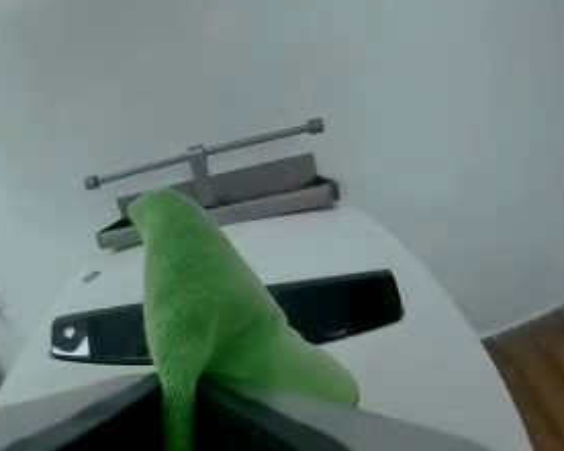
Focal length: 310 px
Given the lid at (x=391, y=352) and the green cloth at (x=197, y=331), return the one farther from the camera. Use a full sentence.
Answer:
Seen from the camera, of the lid at (x=391, y=352) and the green cloth at (x=197, y=331) the further one is the lid.
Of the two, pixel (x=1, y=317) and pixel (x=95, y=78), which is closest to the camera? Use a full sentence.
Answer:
Comparing pixel (x=1, y=317) and pixel (x=95, y=78), the smaller distance from the camera belongs to pixel (x=95, y=78).
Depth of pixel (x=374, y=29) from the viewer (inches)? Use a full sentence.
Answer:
Relative to the camera, pixel (x=374, y=29) sits at a depth of 14.3 in.
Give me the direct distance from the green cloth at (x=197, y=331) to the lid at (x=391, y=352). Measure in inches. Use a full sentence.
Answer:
The direct distance between the green cloth at (x=197, y=331) and the lid at (x=391, y=352) works out to 6.4 in.
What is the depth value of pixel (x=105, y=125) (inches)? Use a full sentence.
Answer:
From the viewpoint of this photo, pixel (x=105, y=125) is 14.0 in away.
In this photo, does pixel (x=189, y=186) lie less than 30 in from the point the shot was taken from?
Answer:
Yes
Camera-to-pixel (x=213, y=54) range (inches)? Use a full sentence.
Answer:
The distance from the camera to pixel (x=213, y=54) is 13.6 in.
